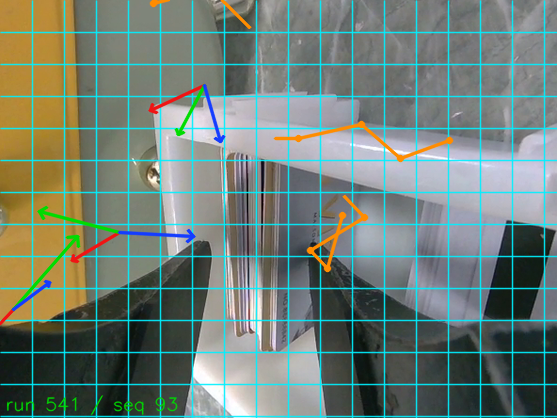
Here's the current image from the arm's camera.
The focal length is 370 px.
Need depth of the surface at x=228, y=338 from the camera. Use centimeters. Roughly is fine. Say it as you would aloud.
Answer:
eighteen centimetres
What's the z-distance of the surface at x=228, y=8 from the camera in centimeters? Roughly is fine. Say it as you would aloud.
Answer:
eighteen centimetres
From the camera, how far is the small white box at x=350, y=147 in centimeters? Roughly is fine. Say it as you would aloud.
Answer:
eight centimetres
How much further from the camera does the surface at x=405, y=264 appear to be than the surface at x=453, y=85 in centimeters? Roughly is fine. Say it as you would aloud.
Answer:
three centimetres
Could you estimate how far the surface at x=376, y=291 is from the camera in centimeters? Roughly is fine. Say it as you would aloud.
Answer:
nine centimetres
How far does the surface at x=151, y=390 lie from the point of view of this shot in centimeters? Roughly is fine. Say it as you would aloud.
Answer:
eight centimetres
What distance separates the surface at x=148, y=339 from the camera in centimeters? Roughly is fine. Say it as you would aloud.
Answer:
eight centimetres
